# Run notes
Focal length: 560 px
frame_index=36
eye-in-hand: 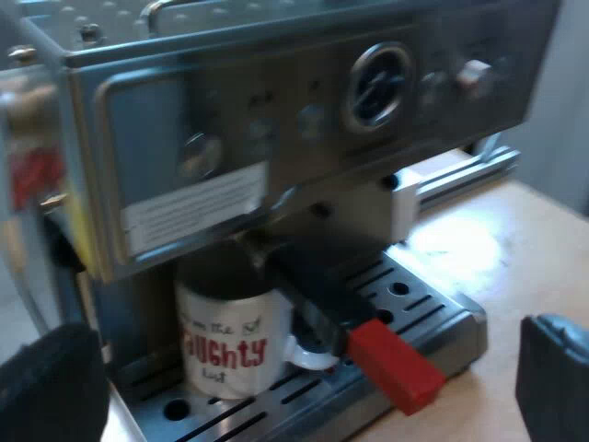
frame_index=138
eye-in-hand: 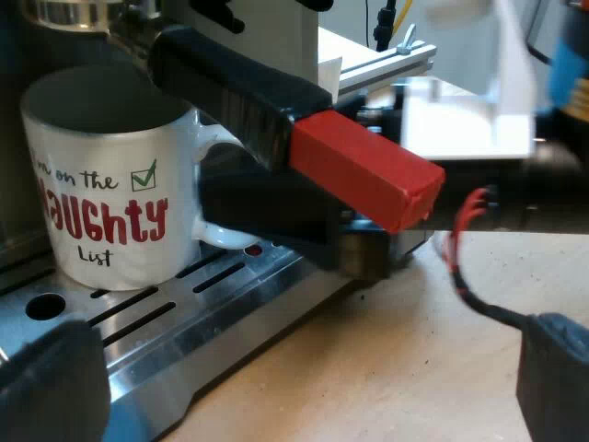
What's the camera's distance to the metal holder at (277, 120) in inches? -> 6.9 inches
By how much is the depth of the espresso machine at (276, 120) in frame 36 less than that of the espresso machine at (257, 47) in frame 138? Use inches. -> 4.6 inches
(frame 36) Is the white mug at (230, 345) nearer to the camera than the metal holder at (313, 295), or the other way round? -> The metal holder
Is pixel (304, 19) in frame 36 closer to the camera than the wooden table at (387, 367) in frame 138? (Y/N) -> Y
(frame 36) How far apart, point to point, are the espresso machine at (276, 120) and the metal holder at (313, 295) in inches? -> 3.5 inches
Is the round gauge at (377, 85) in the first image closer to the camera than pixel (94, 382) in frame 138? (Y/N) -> N
